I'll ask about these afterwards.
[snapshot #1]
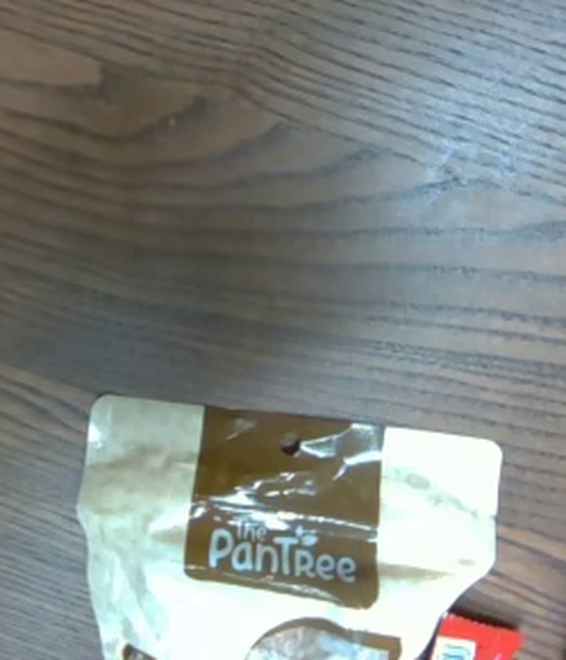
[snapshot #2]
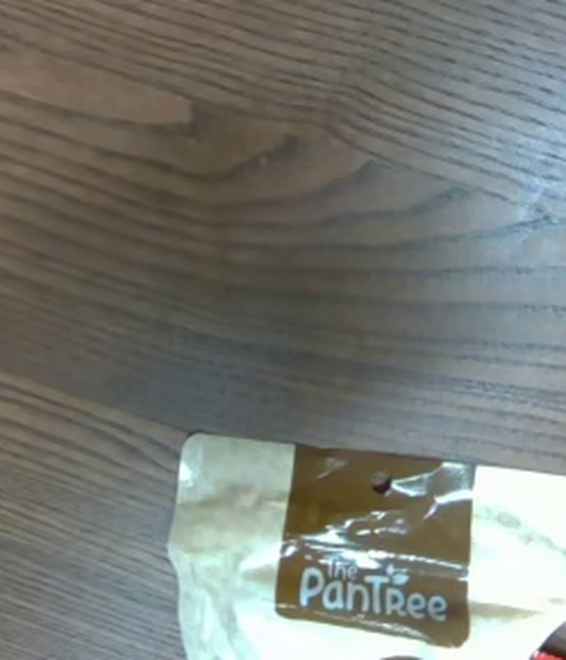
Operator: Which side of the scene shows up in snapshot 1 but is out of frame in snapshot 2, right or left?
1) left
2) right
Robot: 2)
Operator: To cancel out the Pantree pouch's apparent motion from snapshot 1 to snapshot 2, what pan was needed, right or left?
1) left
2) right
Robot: 2)
